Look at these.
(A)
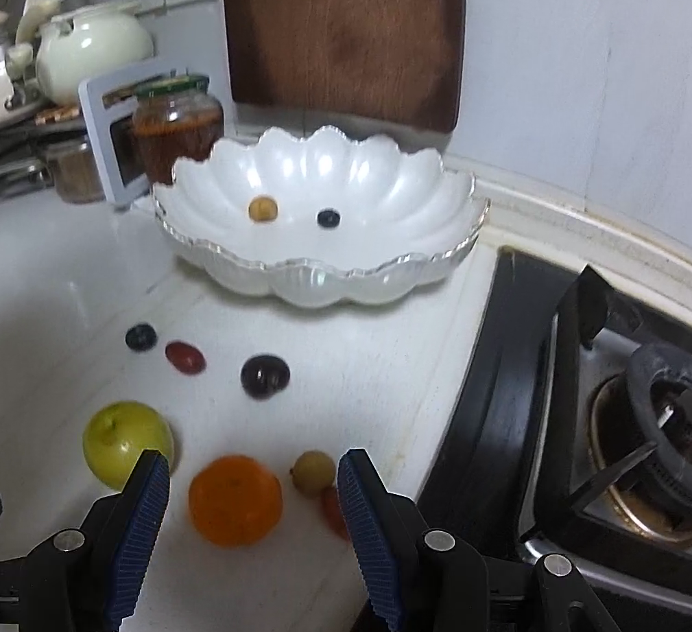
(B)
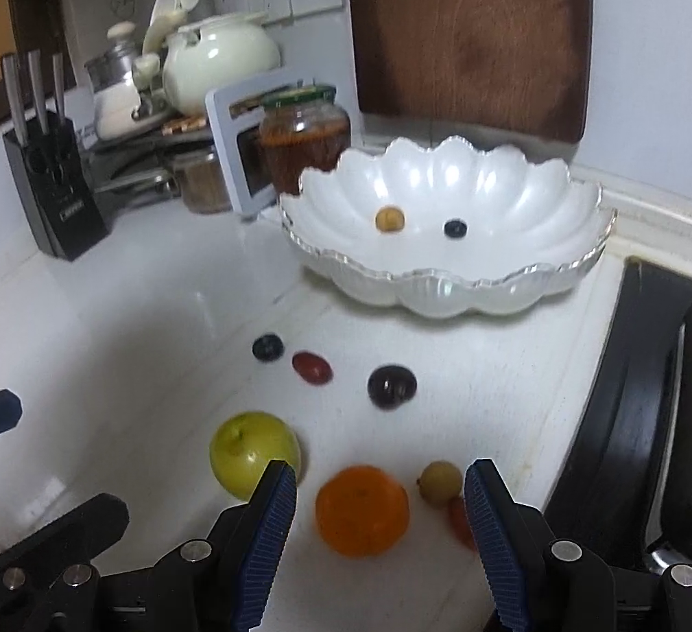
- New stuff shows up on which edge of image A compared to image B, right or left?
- right
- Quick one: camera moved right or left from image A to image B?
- left
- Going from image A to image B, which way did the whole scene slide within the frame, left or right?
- right
